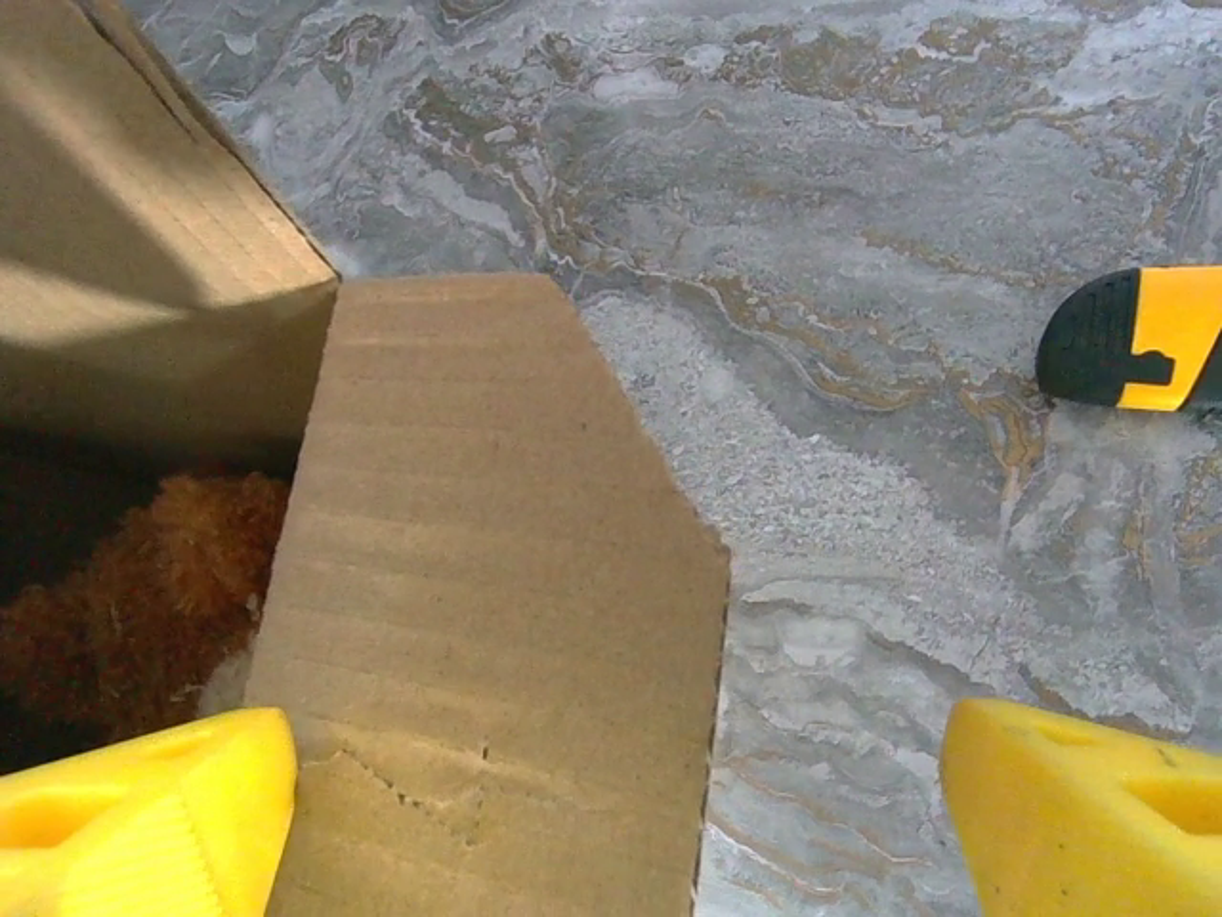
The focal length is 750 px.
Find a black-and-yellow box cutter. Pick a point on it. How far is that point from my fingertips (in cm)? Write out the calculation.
Where the fingertips would meet: at (621, 741), depth ≈ 9.3 cm
Black-and-yellow box cutter: at (1131, 342), depth ≈ 19.5 cm
Ahead = object depth - fingertip depth = 19.5 - 9.3 = 10.2 cm
Right of the fingertips ≈ 13.6 cm
Down from the fingertips ≈ -6.6 cm
Total distance = √(ahead² + right² + down²) = √(10.2² + 13.6² + (-6.6)²) = 18.2 cm
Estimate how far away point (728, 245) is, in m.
0.272
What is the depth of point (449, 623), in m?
0.095
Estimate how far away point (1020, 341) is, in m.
0.225
